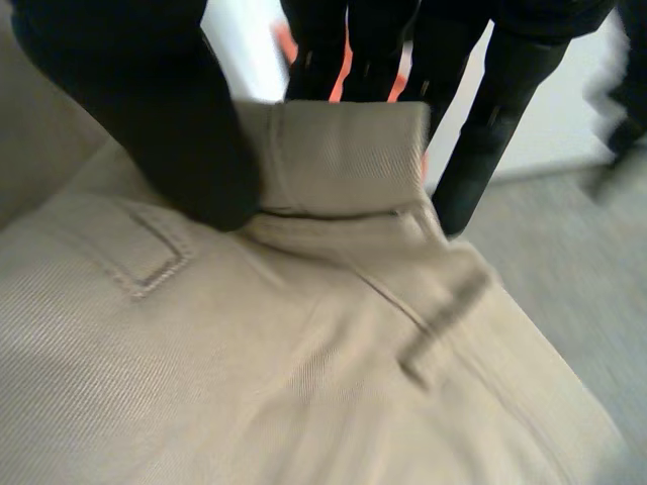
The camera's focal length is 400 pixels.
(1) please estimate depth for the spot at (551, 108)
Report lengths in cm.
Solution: around 75.6 cm
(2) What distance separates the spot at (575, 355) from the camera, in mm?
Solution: around 579 mm
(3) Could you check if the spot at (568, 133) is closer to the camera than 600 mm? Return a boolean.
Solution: false
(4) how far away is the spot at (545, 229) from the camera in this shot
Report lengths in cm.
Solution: around 72.9 cm
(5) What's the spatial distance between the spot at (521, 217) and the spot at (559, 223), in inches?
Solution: around 2.6 in
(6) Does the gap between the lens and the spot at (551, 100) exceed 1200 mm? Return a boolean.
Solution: false
